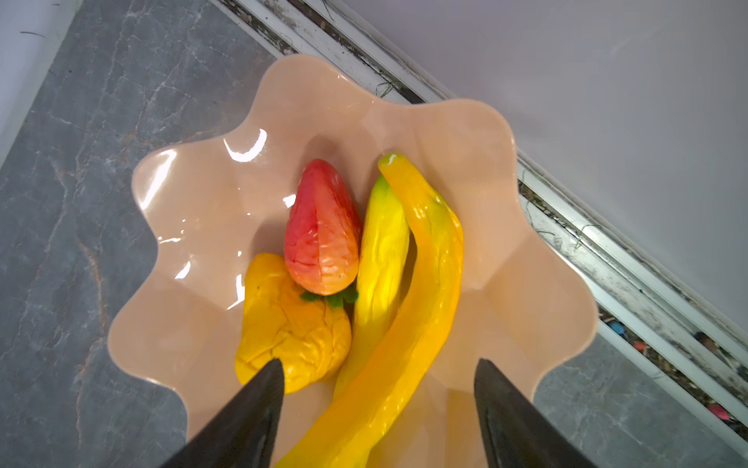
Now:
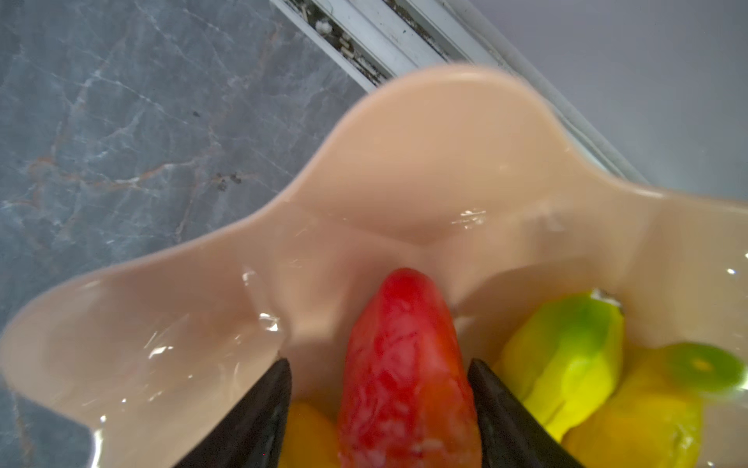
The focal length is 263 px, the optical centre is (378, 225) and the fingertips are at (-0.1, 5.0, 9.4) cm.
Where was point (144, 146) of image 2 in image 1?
[186, 122]
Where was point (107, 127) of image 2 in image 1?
[166, 112]
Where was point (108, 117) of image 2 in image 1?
[167, 106]
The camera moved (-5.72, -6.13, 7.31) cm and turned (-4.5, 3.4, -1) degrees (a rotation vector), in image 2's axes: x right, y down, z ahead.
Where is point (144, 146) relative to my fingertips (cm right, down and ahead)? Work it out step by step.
Same point in image 1: (186, 122)
Lens distortion: small, but non-square pixels can throw off triangulation
Depth ≈ 11.8 cm
Right of the camera ≈ -10.5 cm
Down from the camera ≈ -3.3 cm
From the fingertips = (right, down, depth) - fingertips = (-10.5, -3.3, 11.8) - (-0.1, 5.0, 9.4) = (-10.4, -8.3, 2.4) cm
Would closing now pinch that exact spot? no
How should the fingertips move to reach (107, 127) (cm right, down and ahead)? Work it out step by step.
Same point in image 1: (166, 112)
Lens distortion: small, but non-square pixels can throw off triangulation
Depth ≈ 11.8 cm
Right of the camera ≈ -12.2 cm
Down from the camera ≈ -4.1 cm
From the fingertips = (right, down, depth) - fingertips = (-12.2, -4.1, 11.8) - (-0.1, 5.0, 9.4) = (-12.1, -9.1, 2.4) cm
Would closing now pinch that exact spot? no
